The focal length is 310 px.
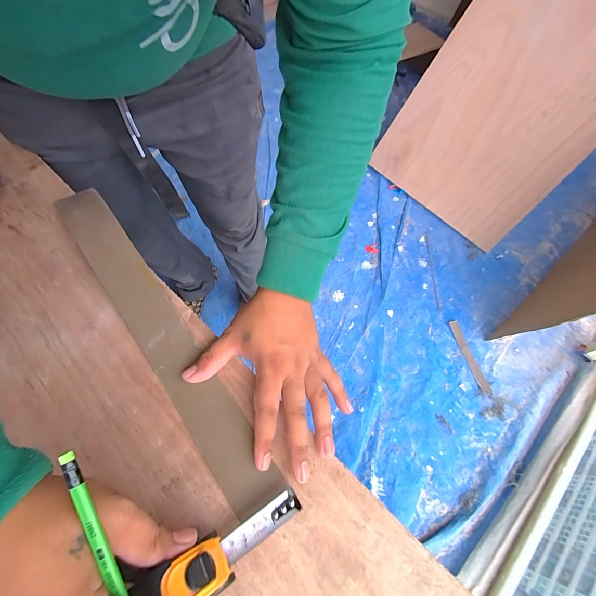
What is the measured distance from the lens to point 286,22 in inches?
10.95

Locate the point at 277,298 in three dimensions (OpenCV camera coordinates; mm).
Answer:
(-20, 0, 300)

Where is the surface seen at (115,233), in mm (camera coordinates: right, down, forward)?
(-215, -76, 365)

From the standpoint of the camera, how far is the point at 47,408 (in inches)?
11.62

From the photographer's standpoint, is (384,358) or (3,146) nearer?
(3,146)

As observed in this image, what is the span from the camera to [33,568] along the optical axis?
6.09 inches

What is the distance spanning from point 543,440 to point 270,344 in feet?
3.173

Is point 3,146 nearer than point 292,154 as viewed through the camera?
No

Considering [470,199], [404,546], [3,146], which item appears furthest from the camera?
[470,199]

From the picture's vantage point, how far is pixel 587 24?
1003 millimetres

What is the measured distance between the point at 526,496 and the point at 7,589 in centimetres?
102.1

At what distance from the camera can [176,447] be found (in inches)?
11.14

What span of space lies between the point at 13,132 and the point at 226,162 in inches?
11.38

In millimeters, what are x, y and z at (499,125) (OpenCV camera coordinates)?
(717, -615, 1103)

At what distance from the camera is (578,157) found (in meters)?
0.974

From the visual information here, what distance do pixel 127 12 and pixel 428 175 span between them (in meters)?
1.271

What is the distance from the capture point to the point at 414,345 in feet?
3.302

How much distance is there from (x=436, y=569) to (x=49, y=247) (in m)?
0.514

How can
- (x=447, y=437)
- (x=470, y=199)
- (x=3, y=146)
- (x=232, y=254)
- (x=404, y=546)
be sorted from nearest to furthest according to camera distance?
(x=404, y=546) → (x=3, y=146) → (x=232, y=254) → (x=447, y=437) → (x=470, y=199)

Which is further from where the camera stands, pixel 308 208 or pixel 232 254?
pixel 232 254

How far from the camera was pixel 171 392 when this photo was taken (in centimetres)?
30.4

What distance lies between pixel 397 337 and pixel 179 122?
0.842 m

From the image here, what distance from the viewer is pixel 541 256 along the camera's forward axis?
1.198 metres
